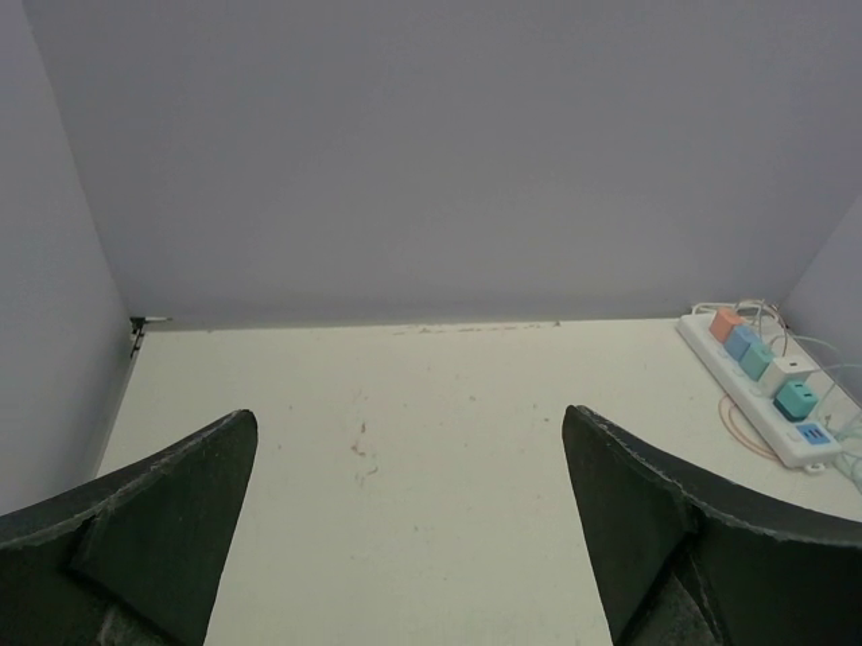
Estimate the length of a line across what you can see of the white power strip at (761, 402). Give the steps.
Actual span ~ 30.1 cm
Endpoints: (680, 320), (824, 466)
Span in pixels = sqrt((824 - 680)**2 + (466 - 320)**2) = 205 px
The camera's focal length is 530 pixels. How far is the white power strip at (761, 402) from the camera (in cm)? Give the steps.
Depth = focal length * actual span / span in pixels = 530 * 30.1 / 205 = 77.8 cm
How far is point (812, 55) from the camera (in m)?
0.70
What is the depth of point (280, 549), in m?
0.56
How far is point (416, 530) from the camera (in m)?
0.59
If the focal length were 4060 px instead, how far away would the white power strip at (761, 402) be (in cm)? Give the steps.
Depth = focal length * actual span / span in pixels = 4060 * 30.1 / 205 = 596.1 cm
